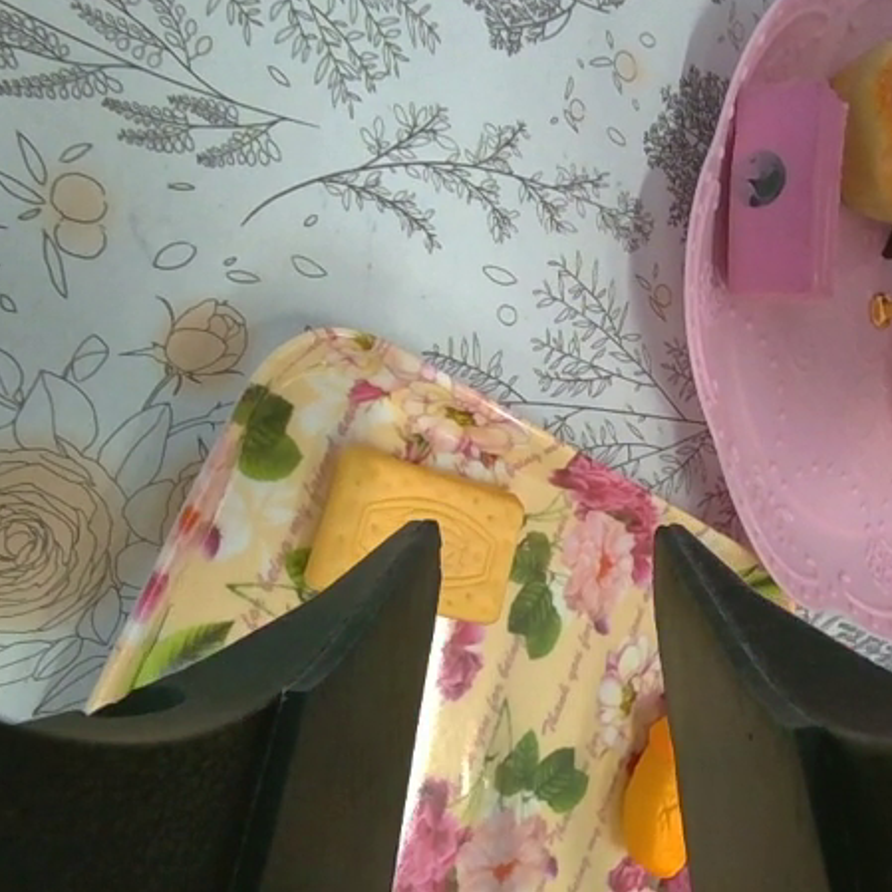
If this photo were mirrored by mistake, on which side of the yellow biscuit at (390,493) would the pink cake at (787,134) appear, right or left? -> Left
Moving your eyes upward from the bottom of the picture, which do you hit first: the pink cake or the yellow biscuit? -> The yellow biscuit
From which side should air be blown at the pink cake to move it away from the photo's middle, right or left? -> Left
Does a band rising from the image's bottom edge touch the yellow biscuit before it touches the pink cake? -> Yes
